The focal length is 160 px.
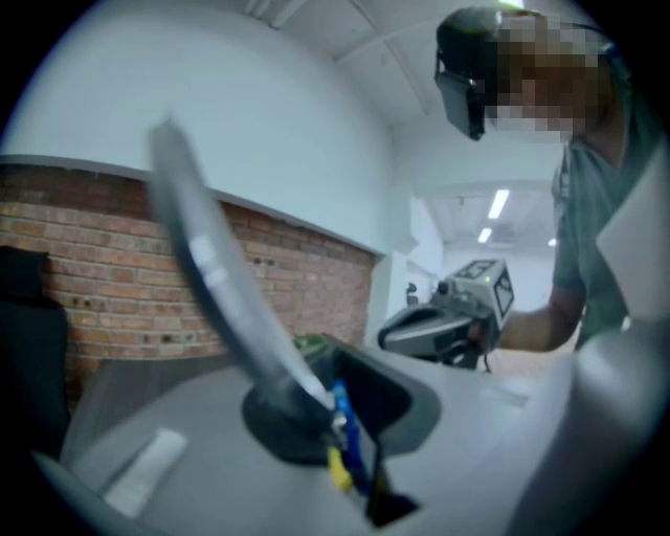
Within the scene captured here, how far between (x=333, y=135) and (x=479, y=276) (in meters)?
1.092

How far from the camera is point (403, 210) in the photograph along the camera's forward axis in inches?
52.56

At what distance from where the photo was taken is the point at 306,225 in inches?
31.51

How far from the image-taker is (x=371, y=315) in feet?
4.744

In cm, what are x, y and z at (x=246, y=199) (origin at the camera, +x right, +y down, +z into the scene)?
(-33.1, -25.6, 51.5)

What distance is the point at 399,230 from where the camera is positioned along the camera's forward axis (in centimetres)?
134.6

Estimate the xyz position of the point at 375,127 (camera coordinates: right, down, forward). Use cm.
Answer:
(39.1, -138.5, 121.9)

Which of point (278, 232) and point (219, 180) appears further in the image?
point (278, 232)

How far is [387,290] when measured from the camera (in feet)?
4.541

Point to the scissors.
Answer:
(216, 268)

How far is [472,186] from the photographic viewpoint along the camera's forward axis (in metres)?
1.074

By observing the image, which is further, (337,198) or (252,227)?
(337,198)

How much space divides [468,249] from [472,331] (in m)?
6.300

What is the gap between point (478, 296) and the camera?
145 millimetres

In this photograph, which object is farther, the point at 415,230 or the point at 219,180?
the point at 415,230

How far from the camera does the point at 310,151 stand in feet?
2.318

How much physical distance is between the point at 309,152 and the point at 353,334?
53.50 inches

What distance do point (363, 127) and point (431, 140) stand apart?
0.804m
